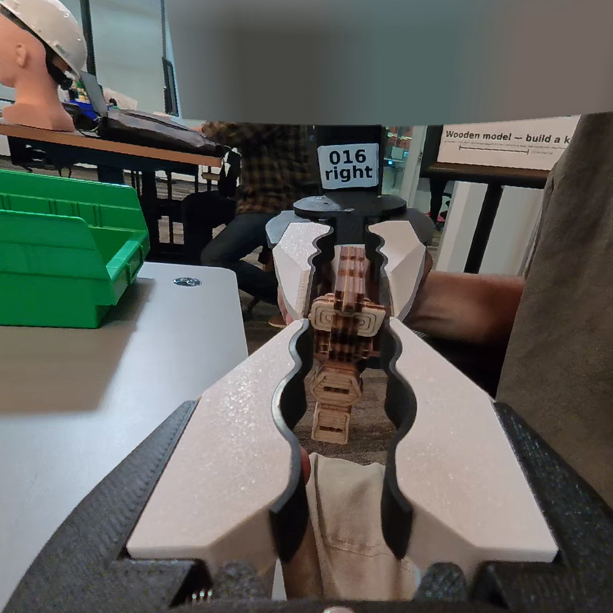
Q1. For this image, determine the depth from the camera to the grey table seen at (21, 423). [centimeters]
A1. ~26.5 centimeters

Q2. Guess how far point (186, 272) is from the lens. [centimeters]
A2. ~59.5 centimeters

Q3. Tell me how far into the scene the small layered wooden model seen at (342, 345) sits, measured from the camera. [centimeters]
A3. ~13.7 centimeters

